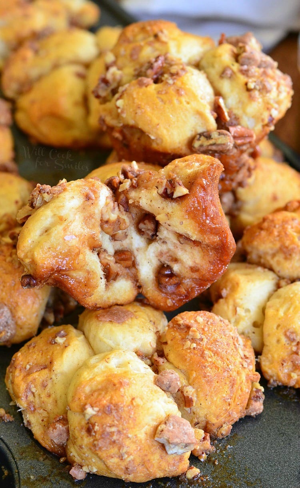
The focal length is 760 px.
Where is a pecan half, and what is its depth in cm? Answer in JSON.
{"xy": [213, 142], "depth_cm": 28.6}
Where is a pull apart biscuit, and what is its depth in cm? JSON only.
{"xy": [130, 235], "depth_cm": 27.4}
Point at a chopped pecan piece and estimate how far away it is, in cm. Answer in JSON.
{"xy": [176, 435], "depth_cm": 24.2}
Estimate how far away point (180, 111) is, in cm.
28.9
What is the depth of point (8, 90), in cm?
42.0
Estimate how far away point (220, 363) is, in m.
0.264
